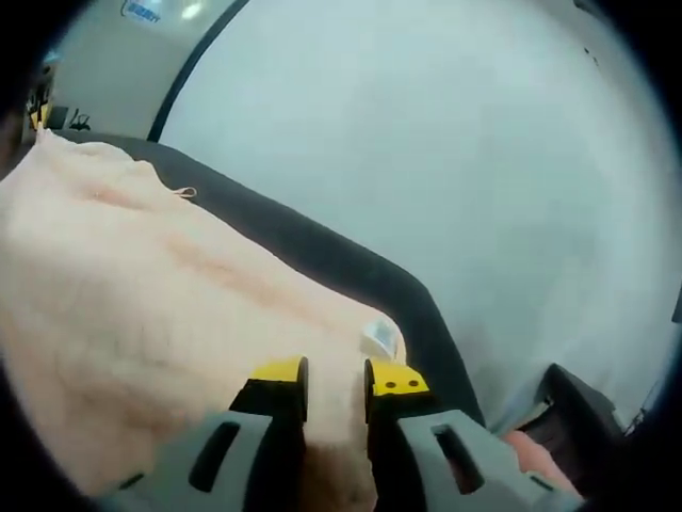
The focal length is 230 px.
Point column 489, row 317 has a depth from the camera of 514 millimeters.
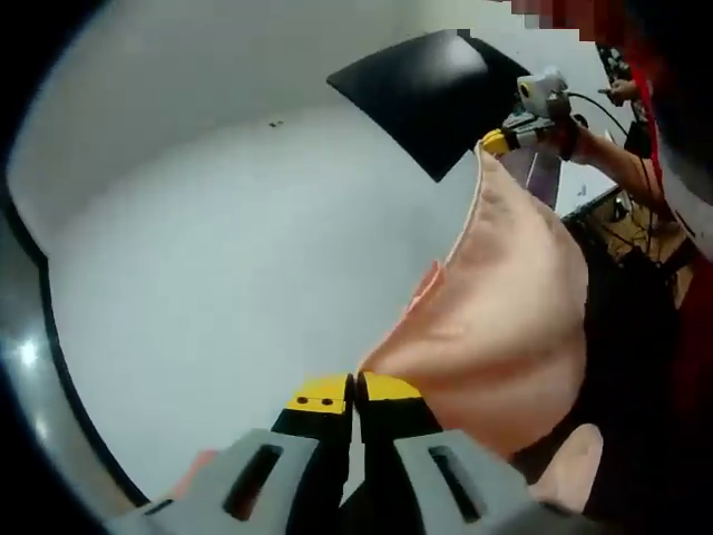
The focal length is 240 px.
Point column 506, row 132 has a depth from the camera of 246 millimeters.
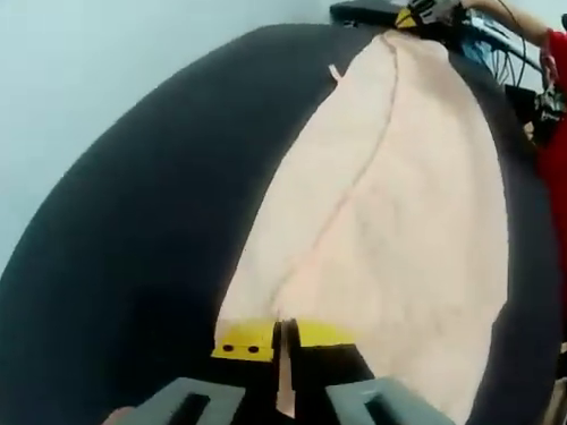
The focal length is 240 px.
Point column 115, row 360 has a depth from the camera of 117 millimeters.
